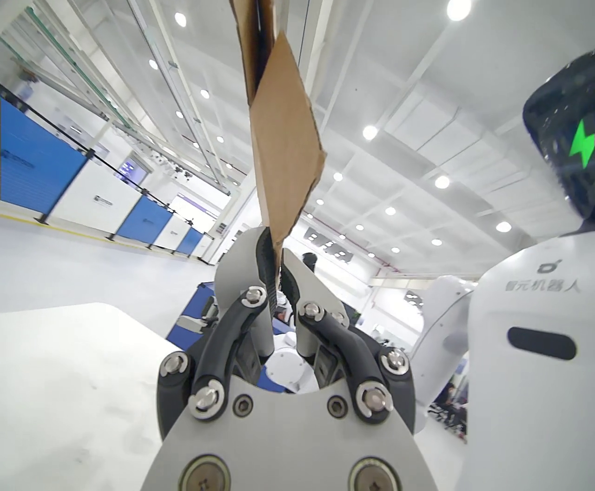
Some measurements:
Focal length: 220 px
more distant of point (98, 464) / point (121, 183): Point (121, 183).
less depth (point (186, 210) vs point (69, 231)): Point (69, 231).
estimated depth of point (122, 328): 0.58 m.
